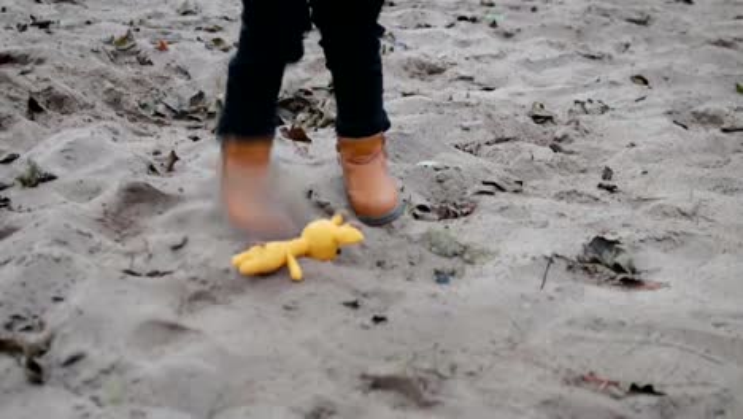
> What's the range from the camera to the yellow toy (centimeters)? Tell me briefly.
Roughly 161 centimeters.
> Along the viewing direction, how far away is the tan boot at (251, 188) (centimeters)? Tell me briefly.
Maybe 169 centimeters.
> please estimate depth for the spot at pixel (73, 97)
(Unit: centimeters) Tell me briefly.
Somewhere near 214 centimeters.
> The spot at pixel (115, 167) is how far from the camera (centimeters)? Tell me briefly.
The camera is 184 centimeters from the spot at pixel (115, 167).
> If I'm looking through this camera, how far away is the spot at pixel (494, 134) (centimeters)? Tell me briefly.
Maybe 217 centimeters.
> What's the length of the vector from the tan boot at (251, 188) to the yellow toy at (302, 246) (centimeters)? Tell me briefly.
Around 14 centimeters.
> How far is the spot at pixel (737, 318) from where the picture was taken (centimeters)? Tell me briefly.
About 154 centimeters from the camera.
